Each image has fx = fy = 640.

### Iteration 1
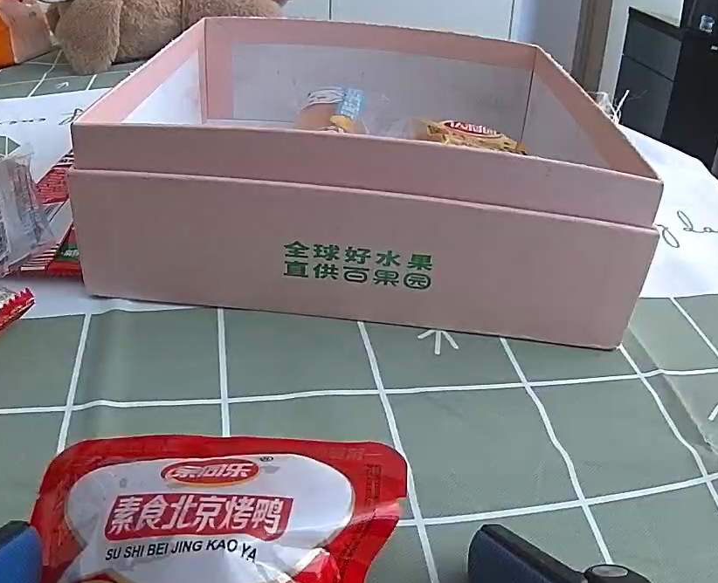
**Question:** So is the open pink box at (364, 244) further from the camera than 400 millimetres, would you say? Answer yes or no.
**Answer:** No.

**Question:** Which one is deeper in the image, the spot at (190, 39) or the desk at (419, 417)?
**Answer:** spot at (190, 39)


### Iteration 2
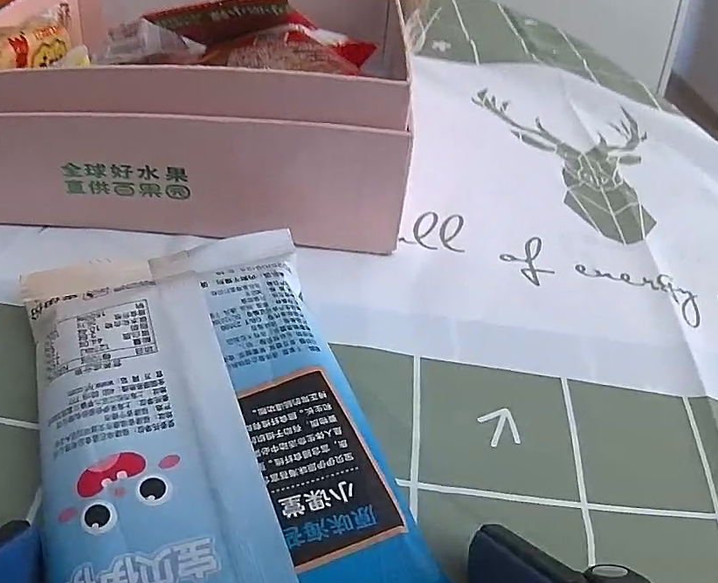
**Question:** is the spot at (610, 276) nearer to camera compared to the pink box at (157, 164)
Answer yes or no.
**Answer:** No.

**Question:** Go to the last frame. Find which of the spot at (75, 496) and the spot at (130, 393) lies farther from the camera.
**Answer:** spot at (130, 393)

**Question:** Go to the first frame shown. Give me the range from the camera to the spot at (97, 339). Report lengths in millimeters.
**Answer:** 211

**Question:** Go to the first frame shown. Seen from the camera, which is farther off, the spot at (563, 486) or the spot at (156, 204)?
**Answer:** spot at (156, 204)

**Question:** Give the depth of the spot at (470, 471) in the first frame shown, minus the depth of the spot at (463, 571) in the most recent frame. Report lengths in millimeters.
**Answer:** 29

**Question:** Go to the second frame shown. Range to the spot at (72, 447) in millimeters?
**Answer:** 147

